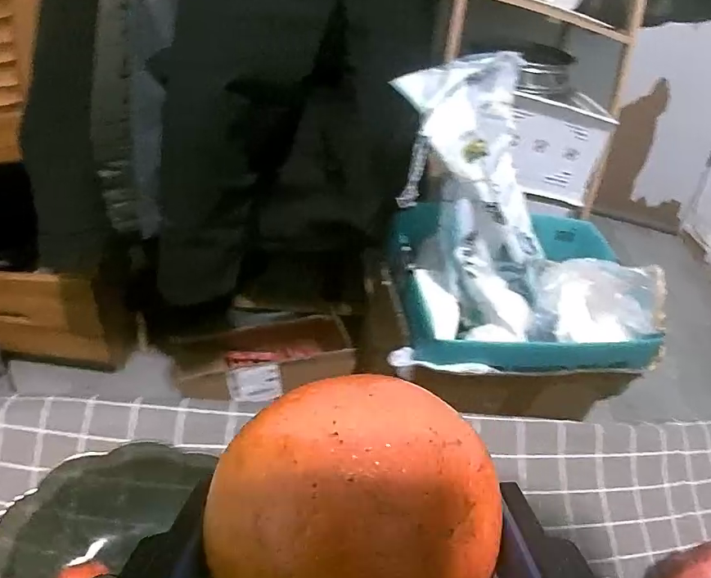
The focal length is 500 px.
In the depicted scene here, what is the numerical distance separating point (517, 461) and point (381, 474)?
0.35 metres

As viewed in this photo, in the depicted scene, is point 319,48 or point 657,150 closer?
point 319,48

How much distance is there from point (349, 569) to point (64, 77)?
58.1 centimetres

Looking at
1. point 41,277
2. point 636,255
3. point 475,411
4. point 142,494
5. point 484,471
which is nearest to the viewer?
point 484,471

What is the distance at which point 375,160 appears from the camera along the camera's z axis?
583 mm

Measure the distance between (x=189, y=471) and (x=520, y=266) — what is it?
17.69 inches

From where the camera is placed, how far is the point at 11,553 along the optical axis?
0.830ft

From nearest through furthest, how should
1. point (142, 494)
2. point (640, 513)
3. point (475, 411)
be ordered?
point (142, 494) → point (640, 513) → point (475, 411)

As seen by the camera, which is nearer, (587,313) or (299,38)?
(299,38)

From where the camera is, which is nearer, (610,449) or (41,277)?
(610,449)

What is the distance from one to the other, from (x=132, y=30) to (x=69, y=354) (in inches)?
24.04

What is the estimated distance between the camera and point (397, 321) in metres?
0.60

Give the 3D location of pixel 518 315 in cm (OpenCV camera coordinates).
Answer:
(20.3, 3.0, 60.5)

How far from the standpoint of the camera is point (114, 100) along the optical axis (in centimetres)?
46.5

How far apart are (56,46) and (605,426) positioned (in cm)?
69.4

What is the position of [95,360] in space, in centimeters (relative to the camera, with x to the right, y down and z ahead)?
(-47.2, 11.8, 81.7)

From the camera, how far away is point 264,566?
2.86 inches

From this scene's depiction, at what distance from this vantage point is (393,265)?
648 millimetres

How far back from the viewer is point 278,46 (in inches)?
17.62

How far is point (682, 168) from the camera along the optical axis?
160.8 centimetres

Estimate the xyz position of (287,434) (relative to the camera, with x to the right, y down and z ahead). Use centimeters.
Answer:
(-1.2, 2.5, 8.5)

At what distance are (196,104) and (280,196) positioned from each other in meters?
0.21

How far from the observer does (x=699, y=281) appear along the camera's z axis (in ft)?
4.99
